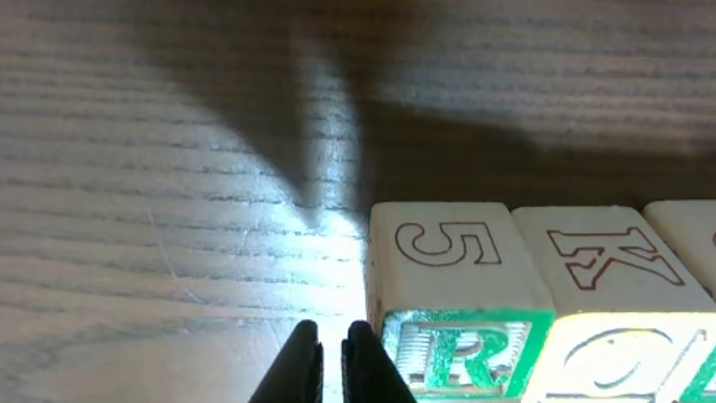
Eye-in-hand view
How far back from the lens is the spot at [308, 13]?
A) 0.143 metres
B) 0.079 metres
B
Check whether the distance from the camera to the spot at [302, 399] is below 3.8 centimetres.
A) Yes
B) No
B
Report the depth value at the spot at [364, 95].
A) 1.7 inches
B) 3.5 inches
B
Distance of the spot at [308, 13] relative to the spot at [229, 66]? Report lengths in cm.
1.7 centimetres
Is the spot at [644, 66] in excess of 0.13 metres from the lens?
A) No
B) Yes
A
